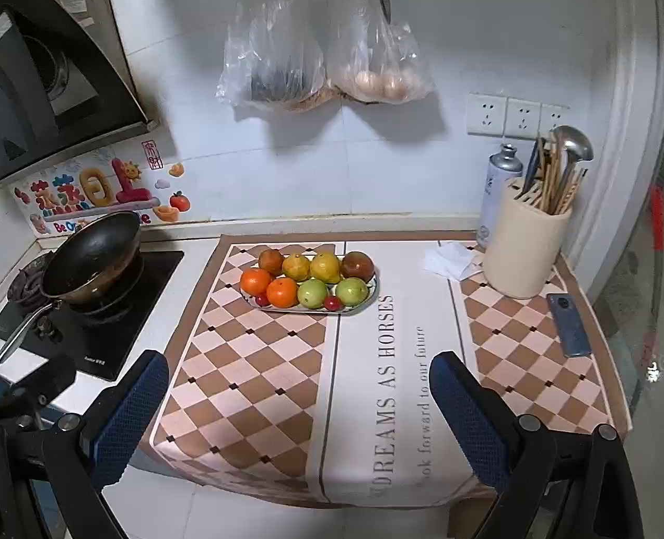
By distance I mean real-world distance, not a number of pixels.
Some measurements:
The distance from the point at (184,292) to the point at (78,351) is 306 mm.
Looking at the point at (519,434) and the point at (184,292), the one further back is the point at (184,292).
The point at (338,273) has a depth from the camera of 636 mm.
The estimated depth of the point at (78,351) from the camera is 556 mm.
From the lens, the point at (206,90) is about 566 mm away.
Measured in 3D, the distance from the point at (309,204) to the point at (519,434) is 730 mm.
